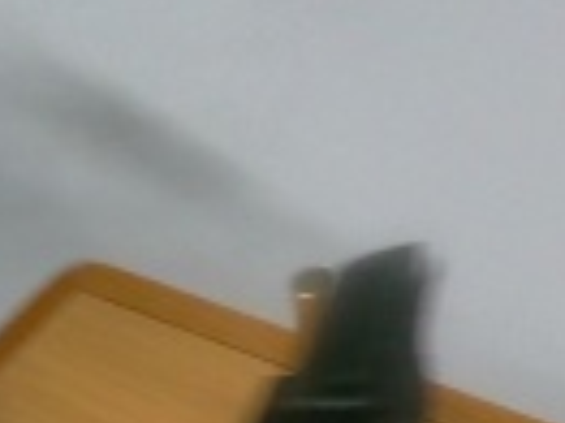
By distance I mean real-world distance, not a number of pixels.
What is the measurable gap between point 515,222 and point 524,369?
1.96 inches

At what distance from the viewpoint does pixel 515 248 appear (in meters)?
0.239

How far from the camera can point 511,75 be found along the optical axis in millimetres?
296

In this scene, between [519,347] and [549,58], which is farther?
[549,58]

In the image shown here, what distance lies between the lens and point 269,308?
9.52 inches

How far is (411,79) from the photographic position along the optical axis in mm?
305

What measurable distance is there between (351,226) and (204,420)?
0.272 ft

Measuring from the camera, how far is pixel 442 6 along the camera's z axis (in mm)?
334

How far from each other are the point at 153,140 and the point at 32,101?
0.053 meters

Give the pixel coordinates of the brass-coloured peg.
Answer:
[312, 287]

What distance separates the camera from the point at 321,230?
26.0cm

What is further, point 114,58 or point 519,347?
point 114,58

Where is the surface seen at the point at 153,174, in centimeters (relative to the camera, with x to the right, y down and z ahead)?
(-3.6, -1.0, 29.3)

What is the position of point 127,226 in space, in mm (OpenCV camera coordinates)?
(-42, 5, 277)

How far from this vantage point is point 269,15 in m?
0.349

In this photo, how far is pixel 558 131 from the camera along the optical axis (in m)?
0.271

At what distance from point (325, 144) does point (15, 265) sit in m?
0.093

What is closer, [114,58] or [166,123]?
[166,123]
